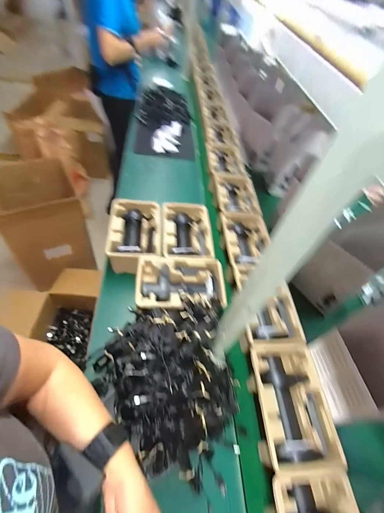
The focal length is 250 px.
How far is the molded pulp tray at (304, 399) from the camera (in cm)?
54.5
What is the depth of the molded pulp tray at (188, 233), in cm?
78.4
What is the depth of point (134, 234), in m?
0.72
